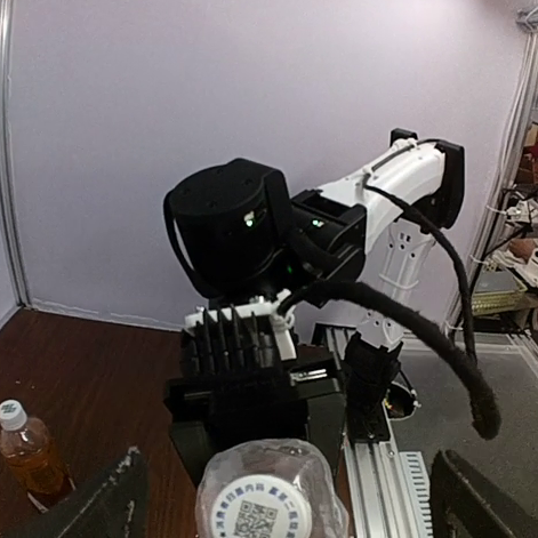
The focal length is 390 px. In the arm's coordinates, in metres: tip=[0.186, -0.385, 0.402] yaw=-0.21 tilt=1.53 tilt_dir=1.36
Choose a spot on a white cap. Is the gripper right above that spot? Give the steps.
White cap: at (9, 412)
Spot straight below the gripper: (285, 493)
Error right in the picture ≈ -0.264 m
Error up in the picture ≈ 0.147 m
Picture right, in the arm's axes = (cos(yaw), sin(yaw)) = (cos(-0.21), sin(-0.21)) = (0.978, -0.208)
Picture up, in the arm's axes = (-sin(yaw), cos(yaw)) = (0.208, 0.978)
Move = error right × picture right + error up × picture up = -0.264 × (0.978, -0.208) + 0.147 × (0.208, 0.978) = (-0.228, 0.199) m
Goal = tip + move = (0.186, -0.385) + (-0.228, 0.199) = (-0.042, -0.186) m
Length of the move = √((-0.228)² + 0.199²) = 0.303 m
Lined up (within 0.02 m)? 0.303 ≥ 0.02, so no
